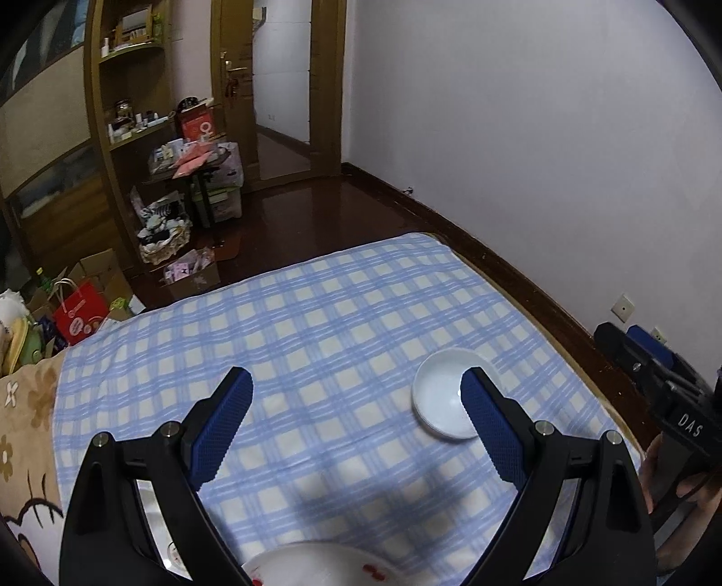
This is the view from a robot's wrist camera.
I need to know which of the point at (393, 375) and the point at (361, 89) is farther from the camera. Use a full sentence. Out of the point at (393, 375) and the point at (361, 89), the one further from the camera is the point at (361, 89).
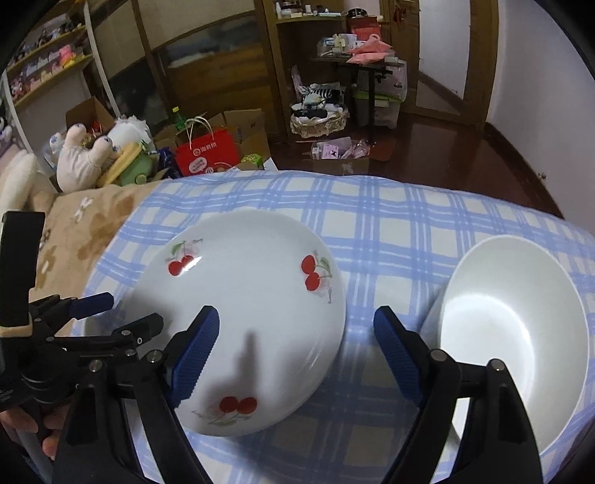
I need to know which of the point at (116, 310) and the point at (386, 131) is farther from the camera. Use a full sentence. Out of the point at (116, 310) and the point at (386, 131), the one further from the camera is the point at (386, 131).
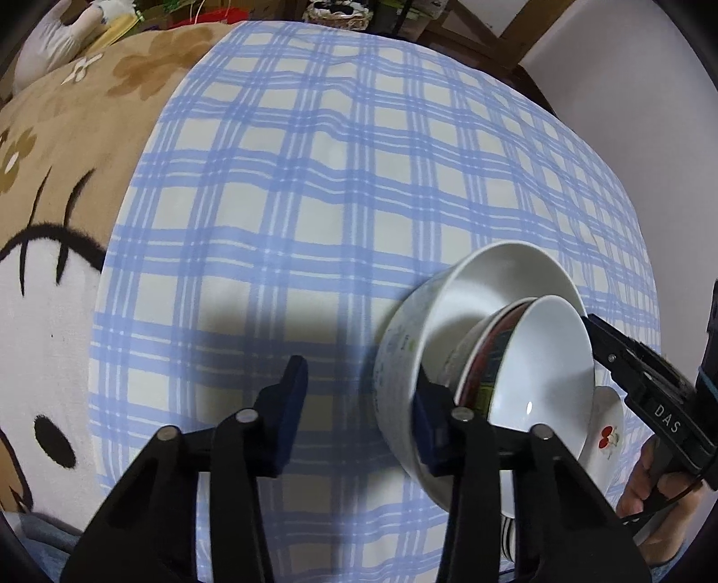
I need to know which of the blue checked tablecloth @ (314, 189) and the bowls @ (530, 359) is farther from the camera. Use a full sentence. Out of the blue checked tablecloth @ (314, 189) and the bowls @ (530, 359), the one further from the camera is the blue checked tablecloth.
